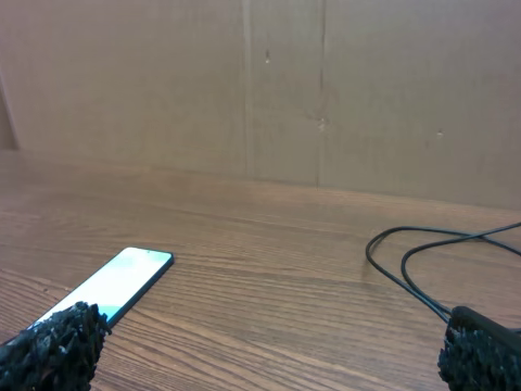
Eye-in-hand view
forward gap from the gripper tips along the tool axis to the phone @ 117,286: 25 centimetres.
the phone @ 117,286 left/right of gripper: Left.
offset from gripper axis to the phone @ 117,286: Left 18 centimetres, down 19 centimetres.
